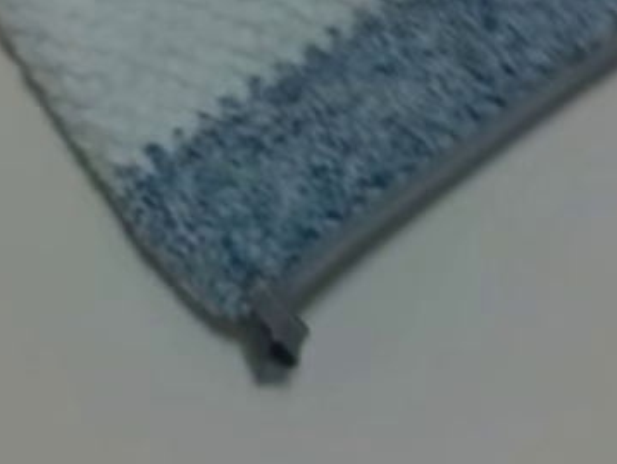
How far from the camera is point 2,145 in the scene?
26.9cm

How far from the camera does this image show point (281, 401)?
294 mm

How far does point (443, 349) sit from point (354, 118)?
0.075m

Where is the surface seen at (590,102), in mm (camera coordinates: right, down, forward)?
(82, -38, 311)

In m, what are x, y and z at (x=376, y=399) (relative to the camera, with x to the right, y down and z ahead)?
(0.019, 0.047, 0.302)

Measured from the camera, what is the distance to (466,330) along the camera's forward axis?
1.008 ft

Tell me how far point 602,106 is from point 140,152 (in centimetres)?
14.0

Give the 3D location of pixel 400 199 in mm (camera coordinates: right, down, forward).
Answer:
(24, -9, 280)

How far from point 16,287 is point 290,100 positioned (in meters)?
0.087

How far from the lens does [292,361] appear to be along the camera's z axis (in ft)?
0.960

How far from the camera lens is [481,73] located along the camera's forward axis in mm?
282

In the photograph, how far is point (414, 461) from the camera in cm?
30.7

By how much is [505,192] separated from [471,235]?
16 millimetres

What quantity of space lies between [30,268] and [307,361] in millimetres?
80

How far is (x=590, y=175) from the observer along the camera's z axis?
31.4 centimetres

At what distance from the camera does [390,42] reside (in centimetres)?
27.7

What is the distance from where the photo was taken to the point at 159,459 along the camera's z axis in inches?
11.25

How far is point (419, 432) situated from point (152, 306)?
0.283 feet
